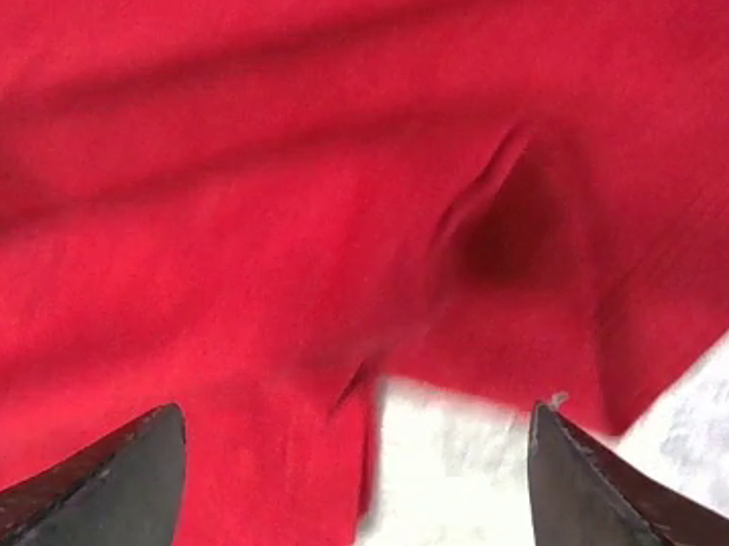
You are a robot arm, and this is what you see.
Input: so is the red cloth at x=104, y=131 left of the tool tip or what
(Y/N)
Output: Y
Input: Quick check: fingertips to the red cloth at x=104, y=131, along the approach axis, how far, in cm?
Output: 9.5 cm more.
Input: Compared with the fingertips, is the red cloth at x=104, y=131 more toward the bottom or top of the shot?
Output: The red cloth at x=104, y=131 is closer to the top edge than the fingertips.
